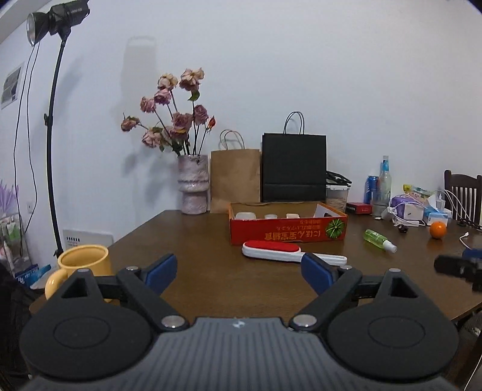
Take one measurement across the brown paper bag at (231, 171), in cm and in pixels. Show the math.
Actual size ~ 20.6 cm
Endpoints: (210, 171), (259, 171)
Size in the image = 259 - 210 = 49 px
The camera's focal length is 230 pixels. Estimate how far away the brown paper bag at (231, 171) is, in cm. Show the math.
Depth = focal length * actual size / size in the image = 230 * 20.6 / 49 = 96.7 cm
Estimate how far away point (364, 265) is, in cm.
42.3
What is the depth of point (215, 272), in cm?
42.7
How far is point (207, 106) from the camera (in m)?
0.92
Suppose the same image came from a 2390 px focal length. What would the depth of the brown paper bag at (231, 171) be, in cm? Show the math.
Depth = focal length * actual size / size in the image = 2390 * 20.6 / 49 = 1004.8 cm
